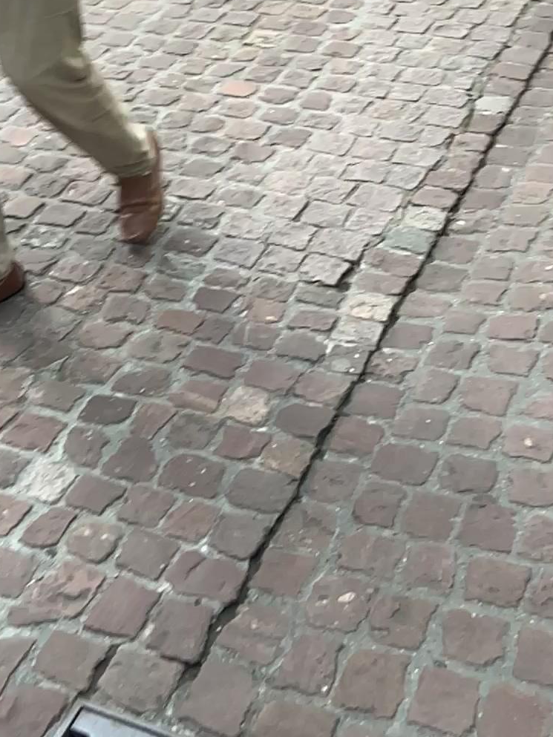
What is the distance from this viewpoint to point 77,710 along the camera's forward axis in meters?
1.68

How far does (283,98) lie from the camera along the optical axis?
10.2ft

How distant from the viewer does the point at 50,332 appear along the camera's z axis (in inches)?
92.2

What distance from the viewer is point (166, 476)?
203 cm

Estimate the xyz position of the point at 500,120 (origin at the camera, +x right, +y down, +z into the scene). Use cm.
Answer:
(57, -63, 299)

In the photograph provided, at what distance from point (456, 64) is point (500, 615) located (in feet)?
6.34

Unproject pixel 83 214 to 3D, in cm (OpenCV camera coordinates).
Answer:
(-44, -35, 267)

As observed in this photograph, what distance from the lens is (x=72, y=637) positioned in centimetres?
177

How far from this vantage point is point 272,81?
10.5 ft

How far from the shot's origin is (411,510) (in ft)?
6.35

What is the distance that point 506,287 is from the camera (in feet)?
7.88

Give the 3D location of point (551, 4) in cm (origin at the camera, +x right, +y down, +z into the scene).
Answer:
(83, -110, 354)

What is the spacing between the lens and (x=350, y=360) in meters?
2.26

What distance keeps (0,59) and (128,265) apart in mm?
538
